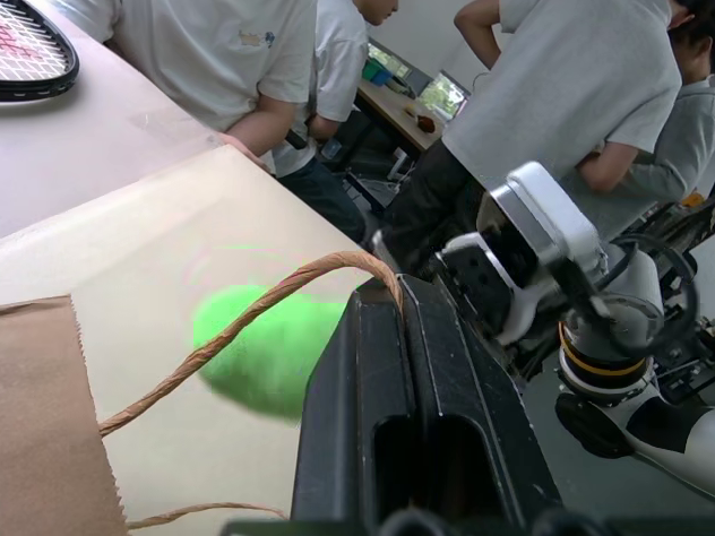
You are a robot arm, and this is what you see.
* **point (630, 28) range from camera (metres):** 0.95
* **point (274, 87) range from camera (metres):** 0.89
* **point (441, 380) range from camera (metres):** 0.06
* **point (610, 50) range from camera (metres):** 0.97
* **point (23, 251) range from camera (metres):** 0.30
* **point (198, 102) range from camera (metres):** 0.83
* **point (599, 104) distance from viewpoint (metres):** 1.00
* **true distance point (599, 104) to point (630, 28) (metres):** 0.16
